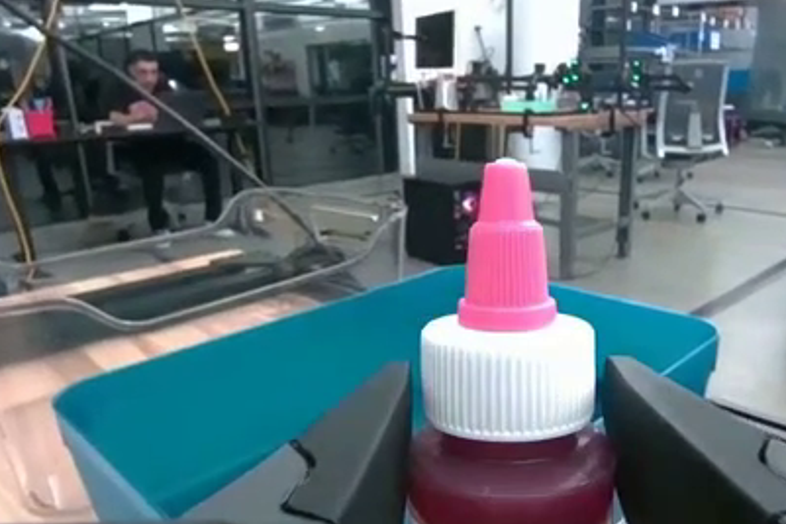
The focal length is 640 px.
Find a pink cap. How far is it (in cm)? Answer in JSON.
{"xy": [506, 303], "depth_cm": 9.4}
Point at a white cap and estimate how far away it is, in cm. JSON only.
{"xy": [506, 379], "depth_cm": 8.9}
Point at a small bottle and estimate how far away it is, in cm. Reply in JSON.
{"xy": [510, 489], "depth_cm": 8.9}
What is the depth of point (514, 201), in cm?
9.6
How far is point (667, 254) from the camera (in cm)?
371.2
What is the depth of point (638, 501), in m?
0.090
